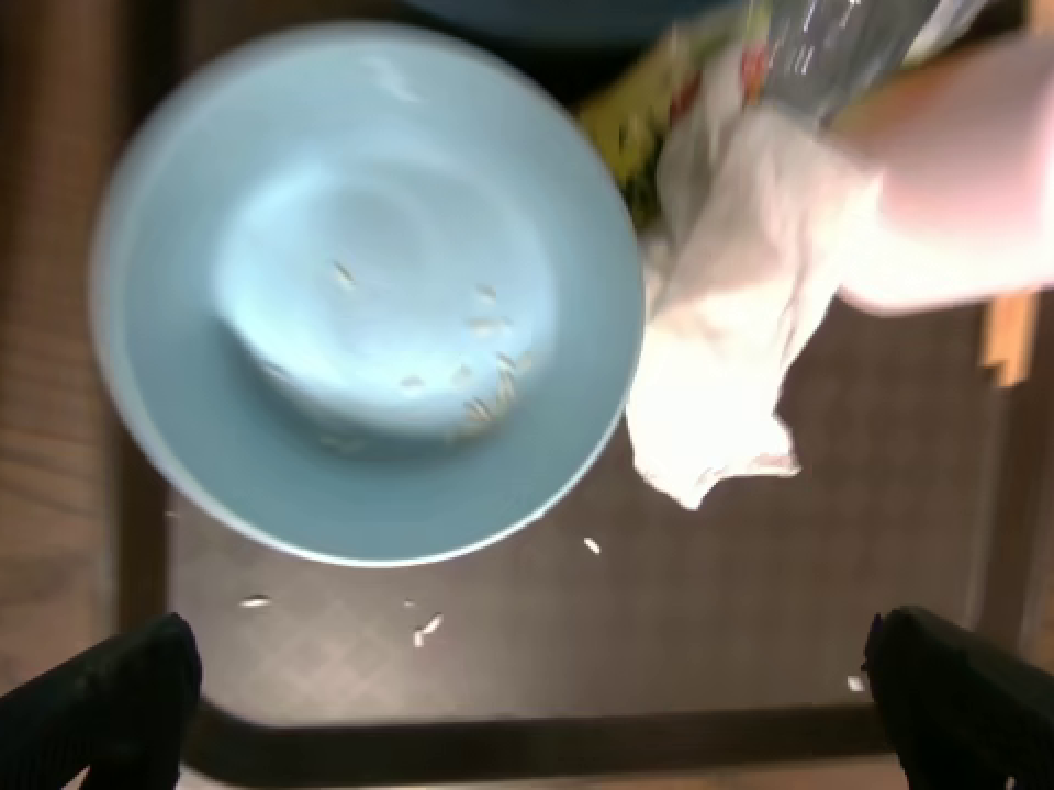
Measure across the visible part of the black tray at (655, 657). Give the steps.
True size ≈ 31.1 cm
Opposite edges: (117, 595), (1045, 512)
Size in pixels = √((1045 − 117)² + (595 − 512)²) = 932 px
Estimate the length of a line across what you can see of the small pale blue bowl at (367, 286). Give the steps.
True size ≈ 12.0 cm
Opposite edges: (93, 295), (642, 295)
Size in pixels = 642 − 93 = 549 px
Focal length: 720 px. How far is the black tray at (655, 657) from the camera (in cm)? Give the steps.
Depth = focal length × true size ÷ size in pixels = 720 × 31.1 ÷ 932 = 24.0 cm
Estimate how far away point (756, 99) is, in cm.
20.0
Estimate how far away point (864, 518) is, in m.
0.25
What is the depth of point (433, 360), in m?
0.21
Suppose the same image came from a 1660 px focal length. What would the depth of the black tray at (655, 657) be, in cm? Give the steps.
Depth = focal length × true size ÷ size in pixels = 1660 × 31.1 ÷ 932 = 55.4 cm
